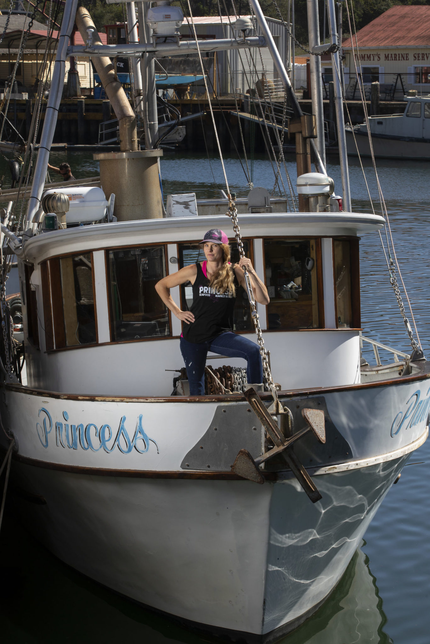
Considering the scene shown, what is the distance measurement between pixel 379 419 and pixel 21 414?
3609 millimetres

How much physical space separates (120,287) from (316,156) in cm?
498

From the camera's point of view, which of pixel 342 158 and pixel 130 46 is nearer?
pixel 130 46

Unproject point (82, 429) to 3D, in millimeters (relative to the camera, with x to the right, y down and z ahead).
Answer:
(-1055, 857, 11922)

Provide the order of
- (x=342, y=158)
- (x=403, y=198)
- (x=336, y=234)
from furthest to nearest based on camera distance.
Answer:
(x=403, y=198)
(x=342, y=158)
(x=336, y=234)

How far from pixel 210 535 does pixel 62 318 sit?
9.98 feet

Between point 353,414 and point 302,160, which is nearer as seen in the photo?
point 353,414

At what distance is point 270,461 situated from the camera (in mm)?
10656

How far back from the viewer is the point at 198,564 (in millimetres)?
12156

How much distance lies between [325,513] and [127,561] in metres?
1.95

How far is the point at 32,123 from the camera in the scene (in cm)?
1731

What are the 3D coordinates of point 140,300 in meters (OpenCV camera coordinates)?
(-0.67, -0.19, 13.36)

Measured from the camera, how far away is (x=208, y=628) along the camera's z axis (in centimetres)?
1274

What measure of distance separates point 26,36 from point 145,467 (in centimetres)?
863

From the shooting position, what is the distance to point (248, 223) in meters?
13.1

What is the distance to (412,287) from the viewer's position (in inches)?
1460

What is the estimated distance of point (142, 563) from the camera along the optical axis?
41.9 feet

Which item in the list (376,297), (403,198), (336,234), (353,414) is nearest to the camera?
(353,414)

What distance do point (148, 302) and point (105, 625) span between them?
9.58ft

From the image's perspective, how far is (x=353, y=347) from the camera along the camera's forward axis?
14312mm

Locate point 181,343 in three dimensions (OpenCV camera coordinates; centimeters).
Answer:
(-27, 17, 1199)

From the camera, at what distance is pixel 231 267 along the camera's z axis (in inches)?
450

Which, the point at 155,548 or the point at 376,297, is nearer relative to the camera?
the point at 155,548
